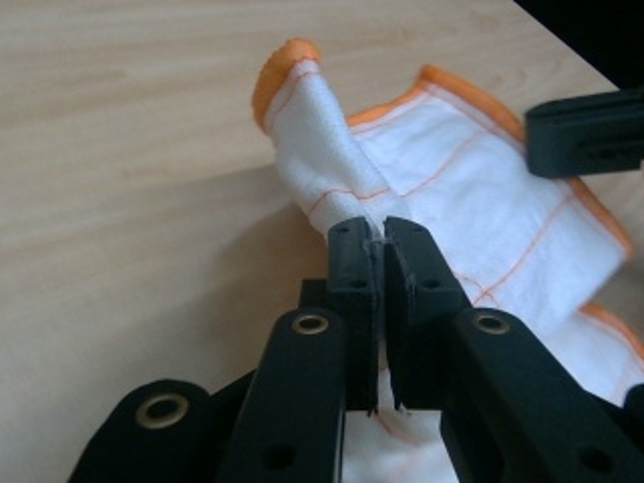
lens-to-white cloth @ (471, 202) distance: 14 cm.
the spot at pixel (622, 149) distance from the white cloth @ (471, 202): 6 cm.
camera-to-spot at pixel (202, 284) distance: 16 cm.
